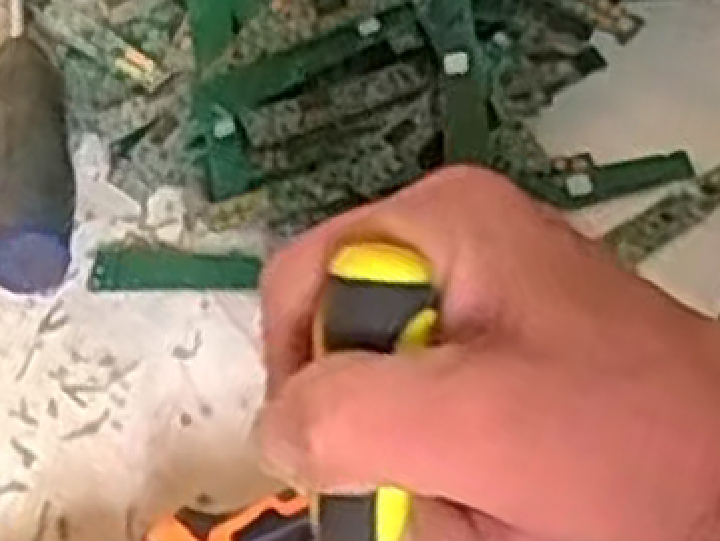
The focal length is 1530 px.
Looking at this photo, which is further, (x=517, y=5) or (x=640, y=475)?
(x=517, y=5)

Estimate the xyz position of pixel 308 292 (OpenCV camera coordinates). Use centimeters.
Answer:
(-1.1, 0.4, 31.4)

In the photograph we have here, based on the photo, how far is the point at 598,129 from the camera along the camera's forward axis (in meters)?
0.477

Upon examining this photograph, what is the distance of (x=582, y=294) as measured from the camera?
1.005 ft

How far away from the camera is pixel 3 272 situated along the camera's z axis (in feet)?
1.443

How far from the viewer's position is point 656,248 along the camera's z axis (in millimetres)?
448

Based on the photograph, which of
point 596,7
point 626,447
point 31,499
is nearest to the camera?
point 626,447

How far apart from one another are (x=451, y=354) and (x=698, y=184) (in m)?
0.187

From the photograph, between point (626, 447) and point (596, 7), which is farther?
point (596, 7)

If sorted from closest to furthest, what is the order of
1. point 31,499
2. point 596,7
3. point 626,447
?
point 626,447, point 31,499, point 596,7

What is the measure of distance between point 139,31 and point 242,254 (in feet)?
0.331

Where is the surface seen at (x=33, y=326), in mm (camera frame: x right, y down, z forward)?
(-97, 17, 450)

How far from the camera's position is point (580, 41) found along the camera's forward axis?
48.9 cm

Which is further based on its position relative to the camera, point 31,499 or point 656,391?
point 31,499

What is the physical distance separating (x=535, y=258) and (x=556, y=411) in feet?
0.116

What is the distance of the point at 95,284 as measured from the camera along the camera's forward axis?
0.457 metres

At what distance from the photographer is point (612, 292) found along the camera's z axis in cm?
31.0

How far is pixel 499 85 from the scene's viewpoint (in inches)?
18.53

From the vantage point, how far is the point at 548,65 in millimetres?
486

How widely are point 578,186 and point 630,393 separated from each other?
0.579ft

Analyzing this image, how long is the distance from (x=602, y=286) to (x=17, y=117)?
225mm

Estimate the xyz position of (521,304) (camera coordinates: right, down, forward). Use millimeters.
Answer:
(31, 6, 303)

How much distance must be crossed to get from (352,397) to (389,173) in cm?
18.6
